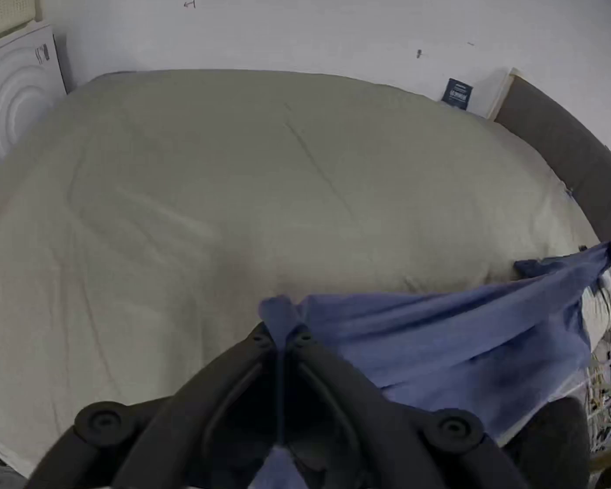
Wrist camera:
How far is the spot at pixel x=333, y=38 from me, looking through this camera? In centimetres, please. -> 75 cm
Measure the spot at pixel x=345, y=235 to the spot at pixel x=264, y=68, straight line. In centimetres, please. -> 88 cm
Give me the direct distance from the spot at pixel x=431, y=106 to the spot at pixel x=289, y=152. In centimetres, please. -> 81 cm
how much farther is the spot at pixel x=289, y=152 compared to the spot at pixel x=401, y=228
In centimetres, please. -> 6 cm
Does the spot at pixel x=424, y=186 fall at a range of less than 84 cm from the camera? -> yes
Which would the camera see as farther away: the spot at pixel x=431, y=106 or the spot at pixel x=345, y=235? -> the spot at pixel x=431, y=106
